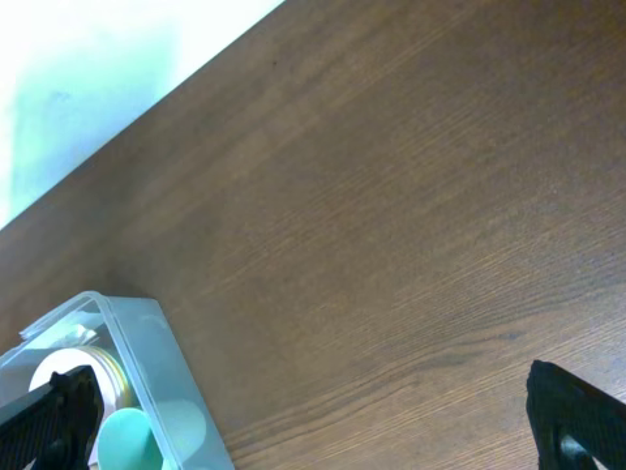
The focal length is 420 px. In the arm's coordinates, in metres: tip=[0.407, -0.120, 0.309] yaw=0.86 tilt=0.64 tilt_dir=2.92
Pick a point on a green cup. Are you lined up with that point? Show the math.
Green cup: at (127, 444)
Where the gripper would land, going straight down: (418, 312)
Error right in the picture: about -0.268 m
Error up in the picture: about -0.127 m
Picture right, in the arm's axes = (cos(yaw), sin(yaw)) = (cos(0.86), sin(0.86)) = (0.652, 0.758)
Picture up, in the arm's axes = (-sin(yaw), cos(yaw)) = (-0.758, 0.652)
Move = error right * picture right + error up * picture up = -0.268 * (0.652, 0.758) + (-0.127) * (-0.758, 0.652) = (-0.078, -0.286) m
Goal = tip + move = (0.407, -0.120) + (-0.078, -0.286) = (0.329, -0.406) m
Length of the move = sqrt((-0.078)^2 + (-0.286)^2) = 0.296 m
Lined up (within 0.02 m)? 0.296 >= 0.02, so no
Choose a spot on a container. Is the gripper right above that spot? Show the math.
Container: at (115, 324)
Where the gripper would land, going straight down: (418, 312)
Error right in the picture: about -0.269 m
Error up in the picture: about -0.014 m
Picture right, in the arm's axes = (cos(yaw), sin(yaw)) = (cos(0.86), sin(0.86)) = (0.652, 0.758)
Picture up, in the arm's axes = (-sin(yaw), cos(yaw)) = (-0.758, 0.652)
Move = error right * picture right + error up * picture up = -0.269 * (0.652, 0.758) + (-0.014) * (-0.758, 0.652) = (-0.165, -0.213) m
Goal = tip + move = (0.407, -0.120) + (-0.165, -0.213) = (0.242, -0.333) m
Length of the move = sqrt((-0.165)^2 + (-0.213)^2) = 0.269 m
Lined up (within 0.02 m)? 0.269 >= 0.02, so no
